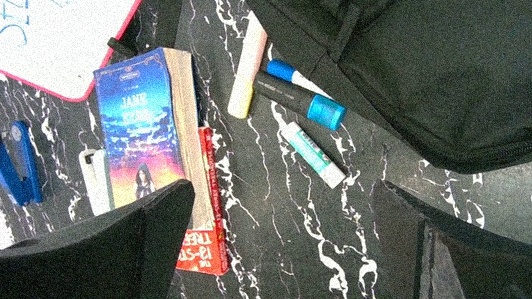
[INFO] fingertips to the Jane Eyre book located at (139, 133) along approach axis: 190 millimetres
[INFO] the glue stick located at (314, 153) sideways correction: 26 millimetres right
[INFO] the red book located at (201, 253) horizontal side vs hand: Left
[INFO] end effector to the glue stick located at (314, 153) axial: 129 millimetres
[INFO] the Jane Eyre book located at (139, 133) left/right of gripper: Left
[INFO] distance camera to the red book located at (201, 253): 433 millimetres
